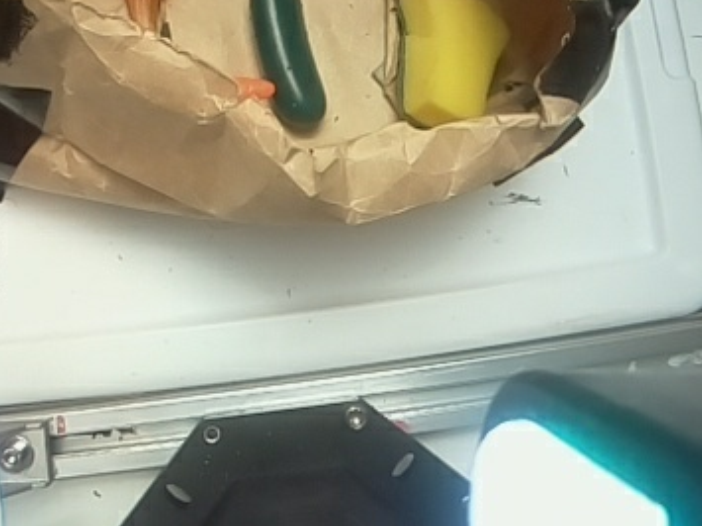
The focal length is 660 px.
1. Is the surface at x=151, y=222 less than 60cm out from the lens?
yes
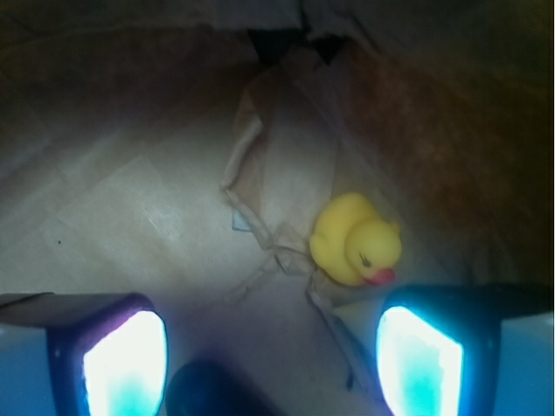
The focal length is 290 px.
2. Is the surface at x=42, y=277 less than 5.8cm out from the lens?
no
